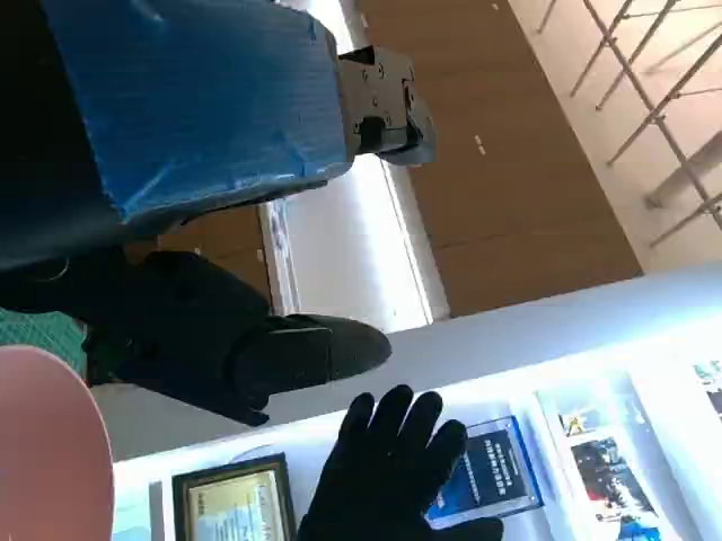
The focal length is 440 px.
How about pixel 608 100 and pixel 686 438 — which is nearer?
pixel 686 438

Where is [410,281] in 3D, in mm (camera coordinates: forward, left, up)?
(2030, -231, -36)

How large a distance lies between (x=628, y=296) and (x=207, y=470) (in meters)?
1.06

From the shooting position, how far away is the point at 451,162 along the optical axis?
211.0cm

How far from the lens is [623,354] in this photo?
41.36 inches

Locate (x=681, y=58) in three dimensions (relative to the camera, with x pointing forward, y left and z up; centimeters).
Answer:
(246.3, -181.2, 121.1)

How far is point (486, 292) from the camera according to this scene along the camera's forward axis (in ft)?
6.14

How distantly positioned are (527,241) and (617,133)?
3.335 feet

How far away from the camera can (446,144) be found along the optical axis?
2.15m

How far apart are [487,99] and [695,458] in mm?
1818

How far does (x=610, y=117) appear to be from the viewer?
8.003 ft

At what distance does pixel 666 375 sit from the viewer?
1.10 metres

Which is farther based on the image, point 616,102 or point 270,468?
point 616,102

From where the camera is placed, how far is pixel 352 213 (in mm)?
2164

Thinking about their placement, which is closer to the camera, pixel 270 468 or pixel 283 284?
pixel 270 468

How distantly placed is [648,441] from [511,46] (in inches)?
84.03

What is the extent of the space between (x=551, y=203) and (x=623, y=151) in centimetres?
67.1

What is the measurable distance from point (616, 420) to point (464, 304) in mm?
821

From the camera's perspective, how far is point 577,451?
1.06 meters

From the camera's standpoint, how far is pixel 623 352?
1.03 m

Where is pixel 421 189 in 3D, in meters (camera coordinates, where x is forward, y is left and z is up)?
(2.058, -0.287, 0.388)
